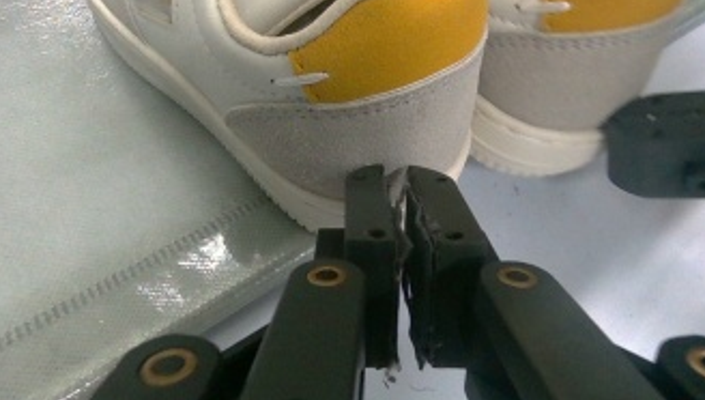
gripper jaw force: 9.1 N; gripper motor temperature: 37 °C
Can you estimate how far the shiny sheet at [39, 235] is from the spot at [31, 315]?
Approximately 0.023 m.

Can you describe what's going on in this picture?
A dark gripper with its jaws nearly closed reaches toward a pair of white and grey shoes with yellow heel patches. One shoe is in front and the other is partly cut off at the top right. On the left there is a shiny, translucent sheet with a stitched-looking seam, lying on a pale surface.

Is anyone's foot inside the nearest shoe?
No, the nearest shoe looks empty.

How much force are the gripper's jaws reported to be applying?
The gripper's jaw force is reported as 9.1 N.

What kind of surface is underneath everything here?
A smooth, pale surface, partly covered by a shiny sheet

From the spot at [134, 338], how far is the spot at [24, 250]?
Approximately 0.041 m.

